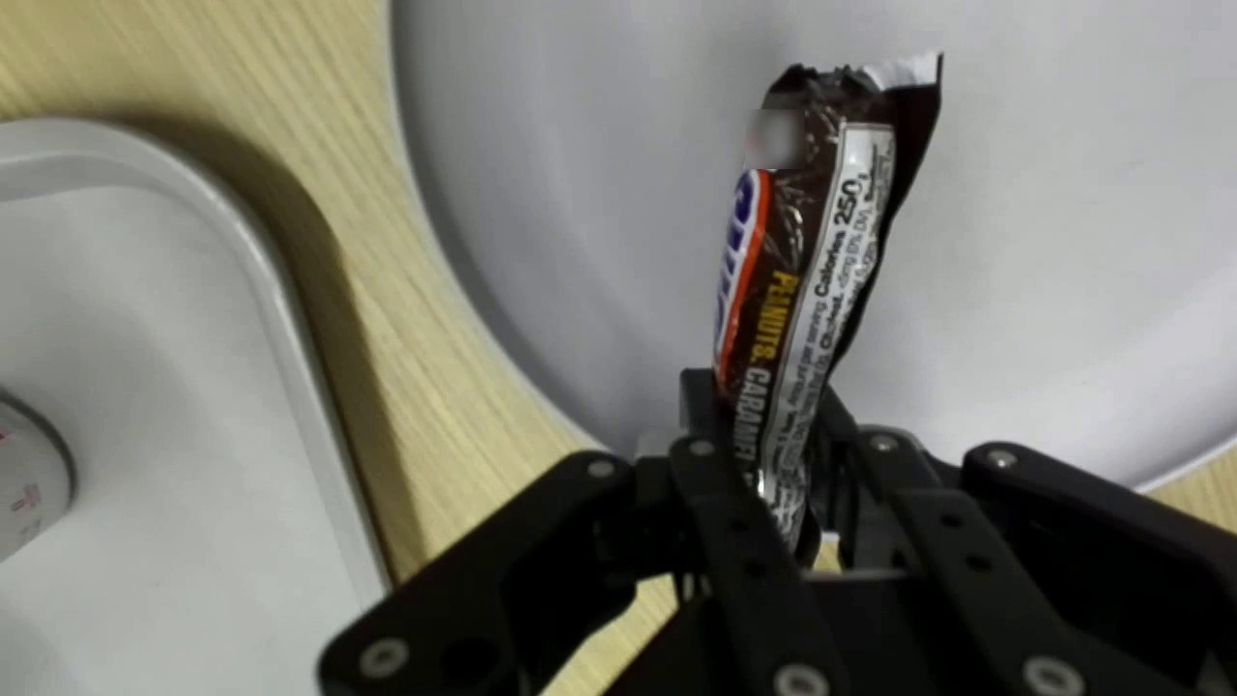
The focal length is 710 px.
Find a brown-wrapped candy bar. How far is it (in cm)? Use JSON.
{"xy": [814, 211], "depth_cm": 12.0}
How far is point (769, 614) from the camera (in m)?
0.08
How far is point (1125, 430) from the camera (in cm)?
20.4
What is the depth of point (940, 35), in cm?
17.6
